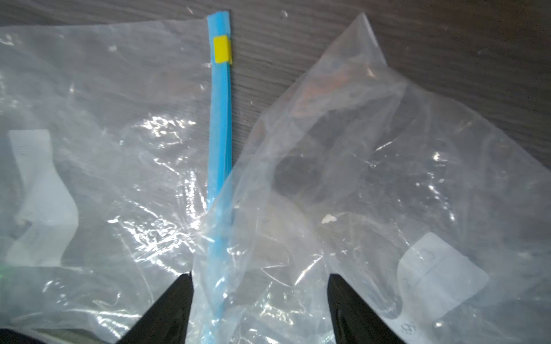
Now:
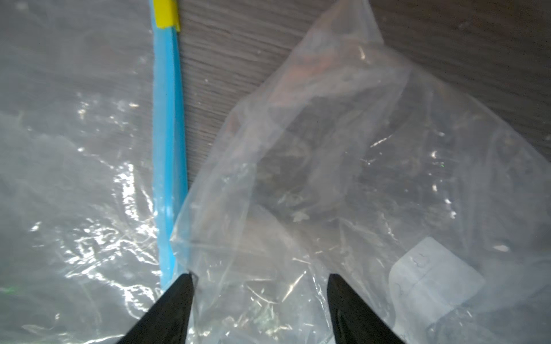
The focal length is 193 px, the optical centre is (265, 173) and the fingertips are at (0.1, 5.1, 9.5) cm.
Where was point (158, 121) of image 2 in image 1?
[213, 136]
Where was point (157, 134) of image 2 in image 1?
[211, 146]
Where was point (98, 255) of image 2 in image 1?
[160, 245]
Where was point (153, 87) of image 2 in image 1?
[210, 109]
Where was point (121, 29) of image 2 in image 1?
[187, 64]
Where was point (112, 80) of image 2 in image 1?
[177, 104]
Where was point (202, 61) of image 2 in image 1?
[248, 87]
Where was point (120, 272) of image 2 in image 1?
[176, 260]
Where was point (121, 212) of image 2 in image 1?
[180, 210]
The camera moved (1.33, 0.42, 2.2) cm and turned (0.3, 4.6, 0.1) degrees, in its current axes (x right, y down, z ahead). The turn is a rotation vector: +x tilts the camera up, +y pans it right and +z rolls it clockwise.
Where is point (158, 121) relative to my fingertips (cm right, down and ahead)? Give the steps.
Match in image 1: (213, 136)
Lens distortion: small
With the camera's turn undone = (213, 136) rotated by (-0.3, -4.6, -0.1) degrees = (196, 136)
Parallax in x = 196 - 158 = 38 px
Pixels from centre = 196 - 265 = -69 px
Depth = (focal length × move right - pixels from centre × move ahead) / parallax = (193 × 1.33 - (-69) × 2.2) / 38 = (256.69 - (-151.8)) / 38 = 408.49 / 38 = 10.7 cm
Right of the camera ≈ -5.8 cm
Down from the camera ≈ -2.7 cm
From the fingertips = (right, down, depth) - fingertips = (-5.8, -2.7, 10.7) - (0.1, 5.1, 9.5) = (-5.9, -7.8, 1.2) cm
Would the fingertips close on that exact spot? no
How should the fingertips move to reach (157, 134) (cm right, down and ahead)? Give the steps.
Match in image 1: (211, 146)
Lens distortion: small
With the camera's turn undone = (211, 146) rotated by (-0.3, -4.6, -0.1) degrees = (194, 146)
Parallax in x = 194 - 157 = 37 px
Pixels from centre = 194 - 265 = -71 px
Depth = (focal length × move right - pixels from centre × move ahead) / parallax = (193 × 1.33 - (-71) × 2.2) / 37 = (256.69 - (-156.2)) / 37 = 412.89 / 37 = 11.2 cm
Right of the camera ≈ -6.3 cm
Down from the camera ≈ -2.1 cm
From the fingertips = (right, down, depth) - fingertips = (-6.3, -2.1, 11.2) - (0.1, 5.1, 9.5) = (-6.4, -7.2, 1.7) cm
Would the fingertips close on that exact spot? no
